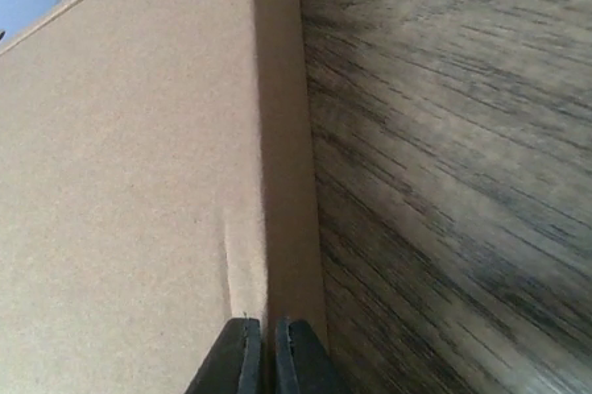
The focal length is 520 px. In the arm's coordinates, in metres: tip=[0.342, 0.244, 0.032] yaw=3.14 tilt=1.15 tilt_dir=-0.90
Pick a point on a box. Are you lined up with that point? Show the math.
Box: at (118, 195)
Spot straight below the gripper: (268, 349)
Error right in the image ≈ -0.050 m
Error up in the image ≈ 0.039 m
Image right, in the arm's axes = (cos(yaw), sin(yaw)) = (cos(3.14), sin(3.14)) = (-1.000, 0.002)
Image up, in the arm's axes = (-sin(yaw), cos(yaw)) = (-0.002, -1.000)
Move = error right · image right + error up · image up = -0.050 · (-1.000, 0.002) + 0.039 · (-0.002, -1.000) = (0.050, -0.039) m
Goal = tip + move = (0.342, 0.244) + (0.050, -0.039) = (0.392, 0.205) m
Distance to move = √(0.050² + (-0.039)²) = 0.063 m
Lined up (within 0.02 m)? 0.063 ≥ 0.02, so no
